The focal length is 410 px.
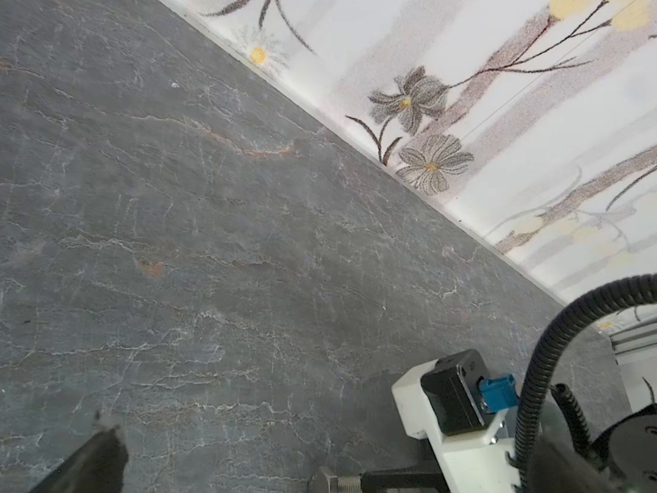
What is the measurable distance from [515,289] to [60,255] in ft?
1.97

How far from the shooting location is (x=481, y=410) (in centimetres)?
20.4

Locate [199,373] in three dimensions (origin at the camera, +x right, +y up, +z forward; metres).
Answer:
(-0.091, -0.083, 0.292)

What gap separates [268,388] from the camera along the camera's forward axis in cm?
32.0

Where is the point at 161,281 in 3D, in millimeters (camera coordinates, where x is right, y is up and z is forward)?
(-122, -23, 299)

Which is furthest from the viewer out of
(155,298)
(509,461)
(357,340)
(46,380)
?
(357,340)

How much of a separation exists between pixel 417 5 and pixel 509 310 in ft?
1.33

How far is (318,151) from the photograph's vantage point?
0.48m

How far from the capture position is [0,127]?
269 mm

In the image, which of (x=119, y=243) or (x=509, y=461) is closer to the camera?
(x=509, y=461)

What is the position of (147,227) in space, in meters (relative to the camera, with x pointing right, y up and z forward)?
(-0.138, 0.014, 0.308)

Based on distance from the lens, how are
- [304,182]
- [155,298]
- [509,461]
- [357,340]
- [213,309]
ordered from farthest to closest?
[304,182], [357,340], [213,309], [155,298], [509,461]

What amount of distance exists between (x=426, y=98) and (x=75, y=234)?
0.42 meters

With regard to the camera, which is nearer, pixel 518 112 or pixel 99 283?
pixel 99 283

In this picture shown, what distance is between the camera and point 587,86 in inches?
19.33

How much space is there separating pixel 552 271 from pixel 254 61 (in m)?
0.60

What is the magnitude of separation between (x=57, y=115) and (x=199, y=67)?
0.15 m

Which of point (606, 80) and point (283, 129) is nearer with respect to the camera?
point (283, 129)

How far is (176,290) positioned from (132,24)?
0.25 metres

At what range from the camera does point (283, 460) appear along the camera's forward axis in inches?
12.06

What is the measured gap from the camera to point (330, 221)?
0.44 m

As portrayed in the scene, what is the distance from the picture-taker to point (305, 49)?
0.48 meters

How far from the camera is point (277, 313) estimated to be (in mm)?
352
